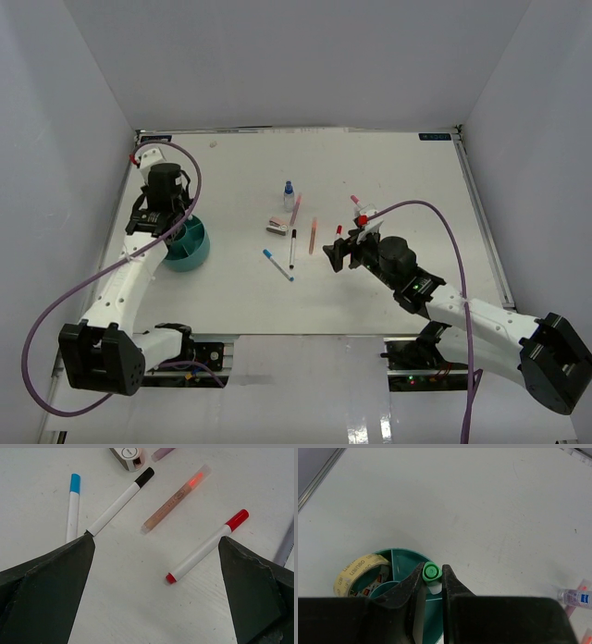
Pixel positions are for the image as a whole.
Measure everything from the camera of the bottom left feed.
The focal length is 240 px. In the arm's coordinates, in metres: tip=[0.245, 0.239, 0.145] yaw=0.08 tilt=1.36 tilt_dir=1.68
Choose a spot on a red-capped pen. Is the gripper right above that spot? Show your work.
Red-capped pen: pixel (206, 546)
Spot straight below the gripper: (171, 581)
Gap right in the picture ≈ 0.040 m
Gap up in the picture ≈ 0.040 m
Picture right, in the arm's axes = (cos(yaw), sin(yaw)) = (cos(0.08), sin(0.08)) = (0.997, 0.080)
Picture up, in the arm's axes = (-sin(yaw), cos(yaw)) = (-0.080, 0.997)
Move = gap right × picture right + gap up × picture up = 0.040 × (0.997, 0.080) + 0.040 × (-0.080, 0.997) = (0.037, 0.043) m
Goal = tip + move = (0.245, 0.239) + (0.037, 0.043) = (0.282, 0.282) m
Distance to move = √(0.037² + 0.043²) = 0.057 m
Lined up (within 0.02 m)? 0.057 ≥ 0.02, so no
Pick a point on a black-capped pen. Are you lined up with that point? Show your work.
Black-capped pen: pixel (117, 507)
Spot straight below the gripper: (171, 581)
Gap right in the picture ≈ -0.069 m
Gap up in the picture ≈ 0.094 m
Picture right, in the arm's axes = (cos(yaw), sin(yaw)) = (cos(0.08), sin(0.08)) = (0.997, 0.080)
Picture up, in the arm's axes = (-sin(yaw), cos(yaw)) = (-0.080, 0.997)
Move = gap right × picture right + gap up × picture up = -0.069 × (0.997, 0.080) + 0.094 × (-0.080, 0.997) = (-0.076, 0.088) m
Goal = tip + move = (0.245, 0.239) + (-0.076, 0.088) = (0.169, 0.327) m
Distance to move = √((-0.076)² + 0.088²) = 0.116 m
Lined up (within 0.02 m)? 0.116 ≥ 0.02, so no
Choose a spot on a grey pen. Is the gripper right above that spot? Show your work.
Grey pen: pixel (291, 530)
Spot straight below the gripper: (171, 581)
Gap right in the picture ≈ 0.137 m
Gap up in the picture ≈ 0.055 m
Picture right, in the arm's axes = (cos(yaw), sin(yaw)) = (cos(0.08), sin(0.08)) = (0.997, 0.080)
Picture up, in the arm's axes = (-sin(yaw), cos(yaw)) = (-0.080, 0.997)
Move = gap right × picture right + gap up × picture up = 0.137 × (0.997, 0.080) + 0.055 × (-0.080, 0.997) = (0.132, 0.066) m
Goal = tip + move = (0.245, 0.239) + (0.132, 0.066) = (0.377, 0.305) m
Distance to move = √(0.132² + 0.066²) = 0.148 m
Lined up (within 0.02 m)? 0.148 ≥ 0.02, so no
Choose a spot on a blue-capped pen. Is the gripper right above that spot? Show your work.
Blue-capped pen: pixel (73, 506)
Spot straight below the gripper: (171, 581)
Gap right in the picture ≈ -0.128 m
Gap up in the picture ≈ 0.098 m
Picture right, in the arm's axes = (cos(yaw), sin(yaw)) = (cos(0.08), sin(0.08)) = (0.997, 0.080)
Picture up, in the arm's axes = (-sin(yaw), cos(yaw)) = (-0.080, 0.997)
Move = gap right × picture right + gap up × picture up = -0.128 × (0.997, 0.080) + 0.098 × (-0.080, 0.997) = (-0.135, 0.087) m
Goal = tip + move = (0.245, 0.239) + (-0.135, 0.087) = (0.110, 0.326) m
Distance to move = √((-0.135)² + 0.087²) = 0.161 m
Lined up (within 0.02 m)? 0.161 ≥ 0.02, so no
